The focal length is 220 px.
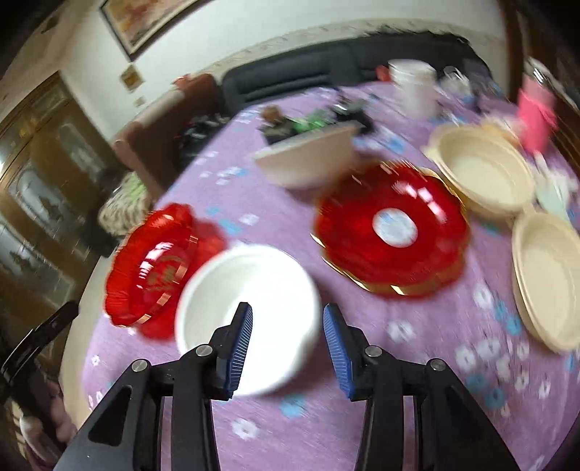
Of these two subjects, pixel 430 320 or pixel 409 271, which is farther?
pixel 409 271

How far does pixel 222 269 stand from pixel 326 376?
5.59 inches

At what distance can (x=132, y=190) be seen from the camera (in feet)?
5.332

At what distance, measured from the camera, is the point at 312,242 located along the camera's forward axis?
24.7cm

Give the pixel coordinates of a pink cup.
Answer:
(536, 112)

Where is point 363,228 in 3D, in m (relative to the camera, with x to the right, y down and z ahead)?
(0.083, -0.023, 0.233)

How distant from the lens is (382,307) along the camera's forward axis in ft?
0.597

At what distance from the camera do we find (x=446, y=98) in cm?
32.2

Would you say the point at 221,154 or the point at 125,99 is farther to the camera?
the point at 125,99

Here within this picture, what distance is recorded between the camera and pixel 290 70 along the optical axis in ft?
3.418

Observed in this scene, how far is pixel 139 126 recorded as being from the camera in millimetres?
938

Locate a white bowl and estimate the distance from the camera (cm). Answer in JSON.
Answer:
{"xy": [275, 314], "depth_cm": 20.3}

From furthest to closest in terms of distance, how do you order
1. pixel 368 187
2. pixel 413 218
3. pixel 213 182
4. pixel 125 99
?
1. pixel 125 99
2. pixel 213 182
3. pixel 368 187
4. pixel 413 218

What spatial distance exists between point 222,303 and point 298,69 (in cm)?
142.0

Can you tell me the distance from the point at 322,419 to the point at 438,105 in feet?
1.739

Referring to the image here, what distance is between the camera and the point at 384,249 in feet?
0.694

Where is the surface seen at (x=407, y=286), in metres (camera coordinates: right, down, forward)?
(0.101, 0.030, 0.164)

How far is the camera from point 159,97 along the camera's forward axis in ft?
5.191

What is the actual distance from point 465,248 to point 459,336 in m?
0.081
